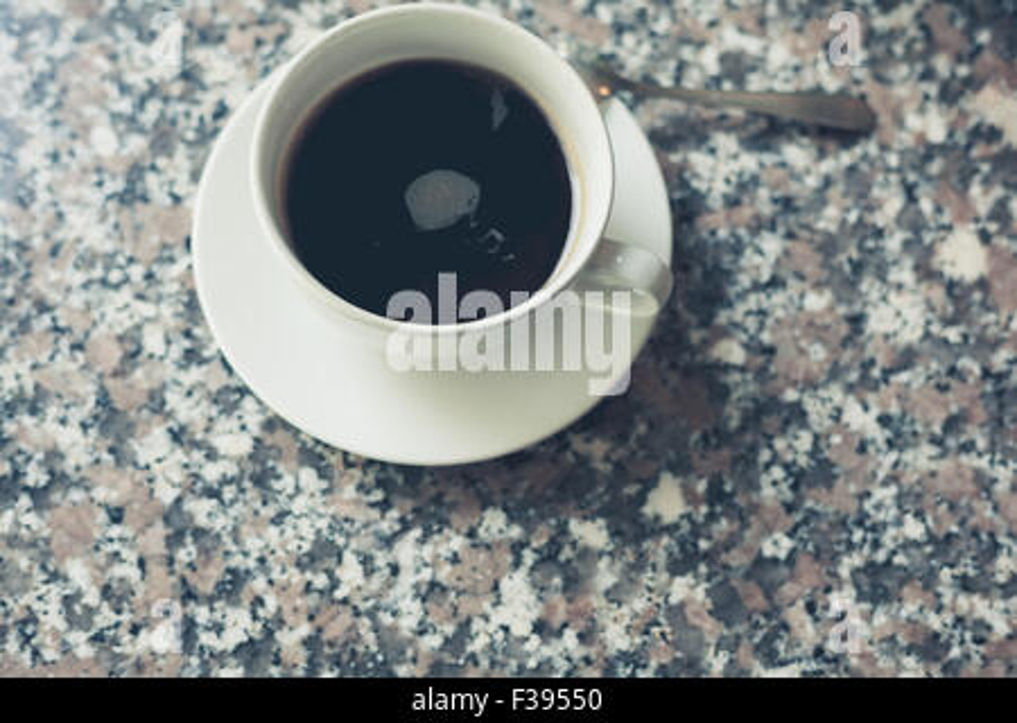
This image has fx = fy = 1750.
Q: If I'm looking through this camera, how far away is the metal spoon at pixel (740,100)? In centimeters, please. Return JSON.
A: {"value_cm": 55.0}
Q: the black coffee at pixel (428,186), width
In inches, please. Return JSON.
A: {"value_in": 2.9}
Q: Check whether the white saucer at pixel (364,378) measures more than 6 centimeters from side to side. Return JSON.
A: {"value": true}
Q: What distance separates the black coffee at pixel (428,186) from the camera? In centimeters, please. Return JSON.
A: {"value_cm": 49.9}
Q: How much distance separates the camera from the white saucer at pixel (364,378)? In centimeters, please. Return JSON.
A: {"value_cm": 50.5}
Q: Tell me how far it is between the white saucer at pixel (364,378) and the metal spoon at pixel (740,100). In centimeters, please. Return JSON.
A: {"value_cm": 15.0}
